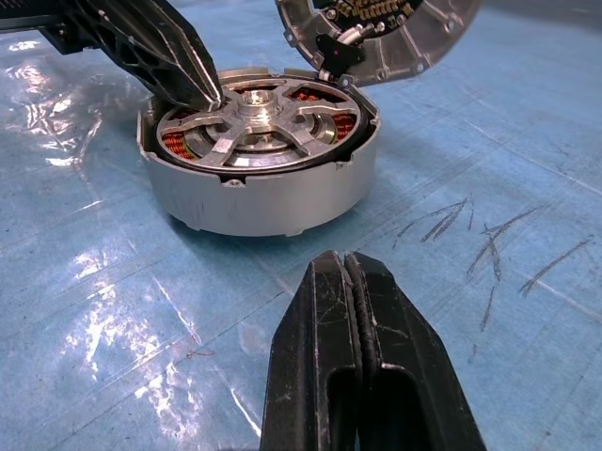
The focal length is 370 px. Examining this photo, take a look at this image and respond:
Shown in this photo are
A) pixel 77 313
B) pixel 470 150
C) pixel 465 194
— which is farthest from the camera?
pixel 470 150

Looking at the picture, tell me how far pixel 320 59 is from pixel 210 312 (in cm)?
11.9

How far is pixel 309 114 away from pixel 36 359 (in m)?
0.121

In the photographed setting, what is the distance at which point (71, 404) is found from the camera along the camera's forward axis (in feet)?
0.323

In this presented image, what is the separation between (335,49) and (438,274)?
0.104 metres

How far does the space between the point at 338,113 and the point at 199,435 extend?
0.380 feet

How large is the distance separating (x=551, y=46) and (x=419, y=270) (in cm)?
31.7

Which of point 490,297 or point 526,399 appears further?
point 490,297

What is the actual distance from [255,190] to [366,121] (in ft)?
0.175

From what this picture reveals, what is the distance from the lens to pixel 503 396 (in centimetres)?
10.2

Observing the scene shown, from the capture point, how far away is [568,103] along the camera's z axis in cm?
23.8

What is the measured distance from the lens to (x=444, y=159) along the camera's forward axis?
0.184 m

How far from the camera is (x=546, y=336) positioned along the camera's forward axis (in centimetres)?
11.5

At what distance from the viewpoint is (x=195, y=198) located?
11.8 centimetres

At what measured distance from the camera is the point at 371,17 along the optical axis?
15.2cm

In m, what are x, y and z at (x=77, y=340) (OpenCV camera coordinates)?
(-0.067, 0.035, 0.111)

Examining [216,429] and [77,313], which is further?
[77,313]

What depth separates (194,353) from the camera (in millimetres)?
110

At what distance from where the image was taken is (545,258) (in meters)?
0.138

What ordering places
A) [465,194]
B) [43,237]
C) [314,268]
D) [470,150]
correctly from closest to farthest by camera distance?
[314,268]
[43,237]
[465,194]
[470,150]

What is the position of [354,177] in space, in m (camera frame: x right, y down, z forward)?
(0.019, -0.017, 0.125)

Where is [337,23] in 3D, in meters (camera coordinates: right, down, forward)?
(0.017, -0.088, 0.159)

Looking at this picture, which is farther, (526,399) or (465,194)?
(465,194)
